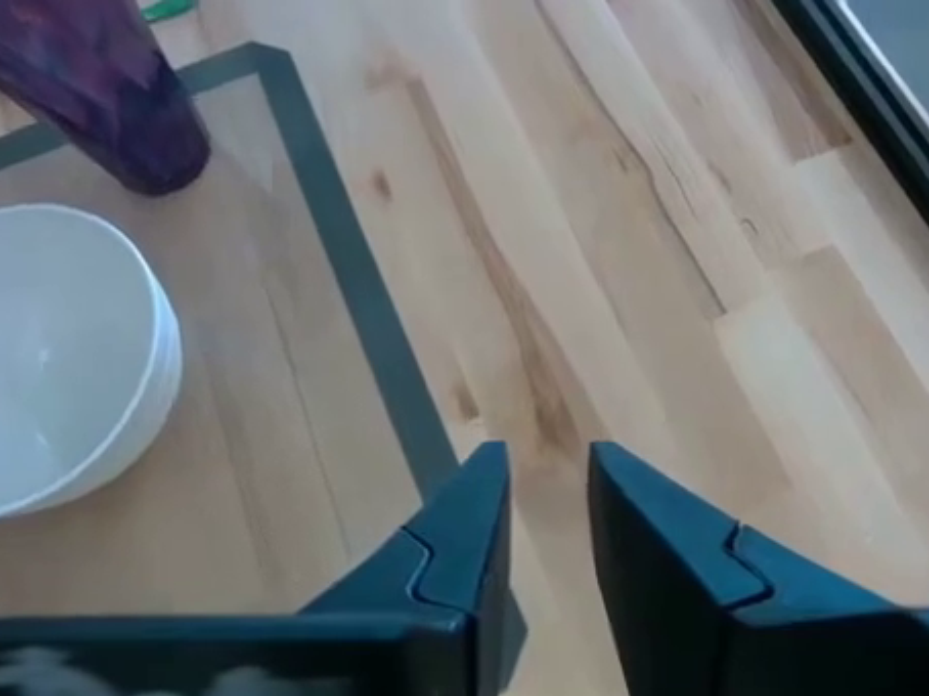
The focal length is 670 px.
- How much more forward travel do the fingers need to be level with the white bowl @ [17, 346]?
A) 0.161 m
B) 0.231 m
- B)
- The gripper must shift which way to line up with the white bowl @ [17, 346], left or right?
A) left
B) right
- A)
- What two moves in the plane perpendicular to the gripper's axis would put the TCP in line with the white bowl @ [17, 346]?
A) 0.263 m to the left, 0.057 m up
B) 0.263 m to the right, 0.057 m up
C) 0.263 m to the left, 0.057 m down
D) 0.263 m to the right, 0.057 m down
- C)
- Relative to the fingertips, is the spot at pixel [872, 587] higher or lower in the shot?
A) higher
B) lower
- B)
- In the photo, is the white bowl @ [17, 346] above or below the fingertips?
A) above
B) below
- A)
